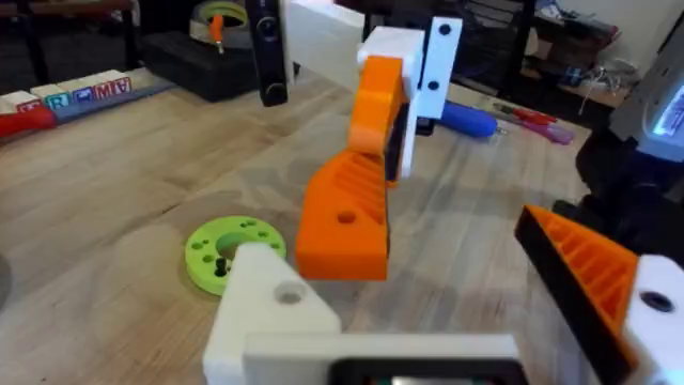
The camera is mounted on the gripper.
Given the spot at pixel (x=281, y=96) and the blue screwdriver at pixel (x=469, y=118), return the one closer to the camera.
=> the spot at pixel (x=281, y=96)
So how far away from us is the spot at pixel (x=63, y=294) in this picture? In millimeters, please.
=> roughly 305 millimeters
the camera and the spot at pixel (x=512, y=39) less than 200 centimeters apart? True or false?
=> true
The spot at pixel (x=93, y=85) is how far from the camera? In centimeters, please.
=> roughly 53.5 centimeters
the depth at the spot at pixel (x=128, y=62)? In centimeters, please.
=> roughly 244.9 centimeters
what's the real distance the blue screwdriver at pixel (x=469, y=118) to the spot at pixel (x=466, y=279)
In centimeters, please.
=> roughly 36.8 centimeters
